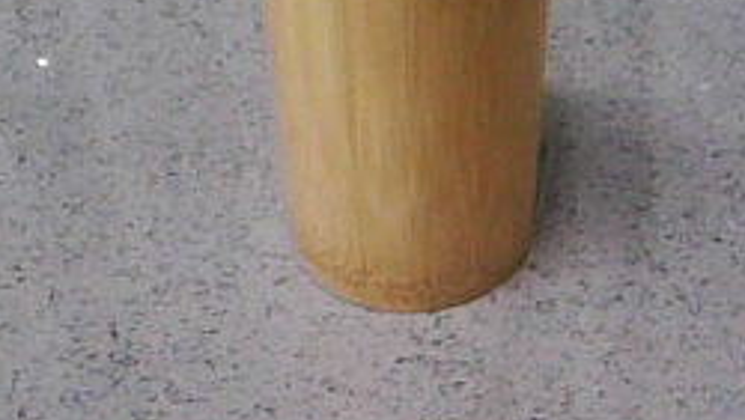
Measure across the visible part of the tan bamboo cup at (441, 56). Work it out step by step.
Physical size ≈ 7.4 cm
Edges: (272, 56), (543, 56)
Apparent size = 543 - 272 = 271 px
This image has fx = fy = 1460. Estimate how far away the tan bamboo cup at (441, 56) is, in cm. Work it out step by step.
Distance = focal length * physical size / apparent size = 1460 * 7.4 / 271 = 39.9 cm
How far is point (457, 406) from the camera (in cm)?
42.2
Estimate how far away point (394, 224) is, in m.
0.421
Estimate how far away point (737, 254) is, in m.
0.468
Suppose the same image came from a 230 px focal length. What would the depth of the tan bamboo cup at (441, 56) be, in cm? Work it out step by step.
Distance = focal length * physical size / apparent size = 230 * 7.4 / 271 = 6.3 cm
